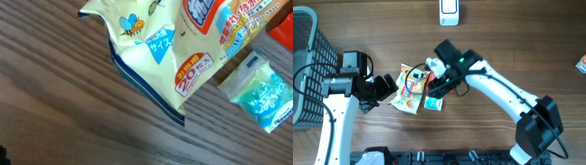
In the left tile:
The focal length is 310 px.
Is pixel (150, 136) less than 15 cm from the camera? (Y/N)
N.
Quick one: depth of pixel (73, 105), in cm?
Looks like 27.7 cm.
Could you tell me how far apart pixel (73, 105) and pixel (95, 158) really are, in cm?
Best guess: 6.5 cm.
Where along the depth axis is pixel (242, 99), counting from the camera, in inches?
Approximately 10.7 in.
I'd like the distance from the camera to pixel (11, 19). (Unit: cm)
Pixel (11, 19) sits about 23.2 cm away.
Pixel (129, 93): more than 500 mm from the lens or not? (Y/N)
N.
